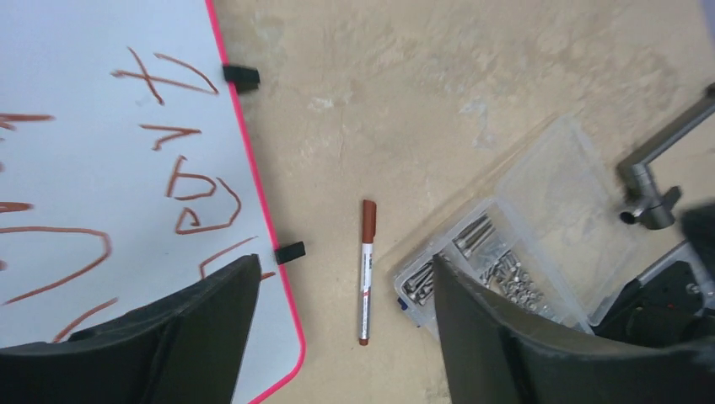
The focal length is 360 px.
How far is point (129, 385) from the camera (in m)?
0.07
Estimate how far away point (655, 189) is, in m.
0.41
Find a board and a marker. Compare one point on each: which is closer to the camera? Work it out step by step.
Board: pixel (135, 208), depth ≈ 23.2 cm
Marker: pixel (368, 205), depth ≈ 34.6 cm
Compare the depths: 23.2 < 34.6
Closer to the camera: board
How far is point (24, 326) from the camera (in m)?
0.19
